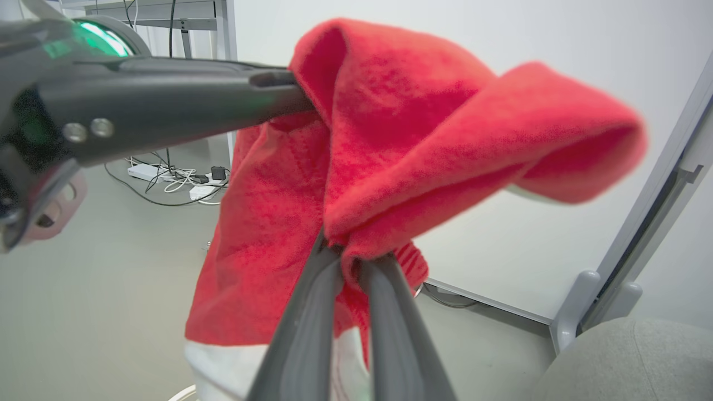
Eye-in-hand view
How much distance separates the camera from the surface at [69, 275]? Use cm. 75.6 centimetres
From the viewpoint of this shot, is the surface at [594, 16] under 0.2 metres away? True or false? false
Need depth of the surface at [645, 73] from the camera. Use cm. 41.8 centimetres
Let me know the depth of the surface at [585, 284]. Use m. 0.583 metres
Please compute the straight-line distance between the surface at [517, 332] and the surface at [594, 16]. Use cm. 70.9 centimetres
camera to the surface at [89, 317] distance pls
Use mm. 647 millimetres
